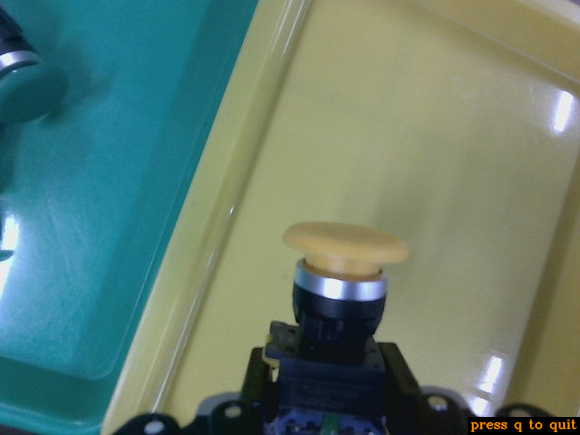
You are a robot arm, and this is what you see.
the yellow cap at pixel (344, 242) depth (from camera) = 13.3cm
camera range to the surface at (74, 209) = 22.4cm
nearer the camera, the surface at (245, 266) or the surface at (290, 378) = The surface at (290, 378)
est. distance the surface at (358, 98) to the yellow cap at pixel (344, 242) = 14.3cm
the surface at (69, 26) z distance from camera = 22.5cm
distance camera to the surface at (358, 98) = 25.0cm
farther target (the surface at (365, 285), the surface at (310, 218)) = The surface at (310, 218)
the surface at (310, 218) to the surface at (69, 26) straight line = 16.7cm
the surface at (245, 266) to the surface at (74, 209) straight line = 9.5cm
